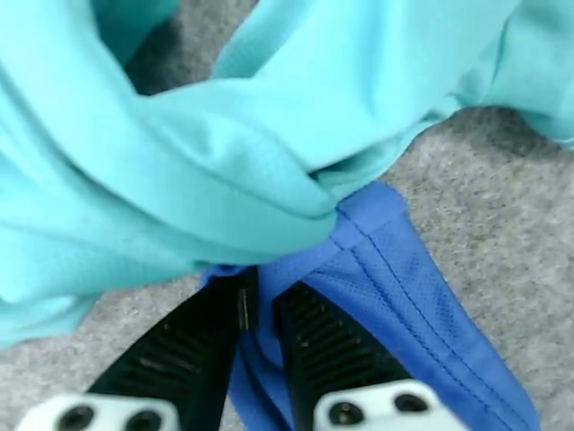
[request] Judge whether the blue hem located at [404, 297] lies more than 20cm away from the camera.
[reply] No.
[request] Judge whether pixel [511, 56] lies more than 5.2cm away from the camera.
[reply] Yes.
[request] Judge whether pixel [340, 384] lies more than 10cm away from the camera.
[reply] No.
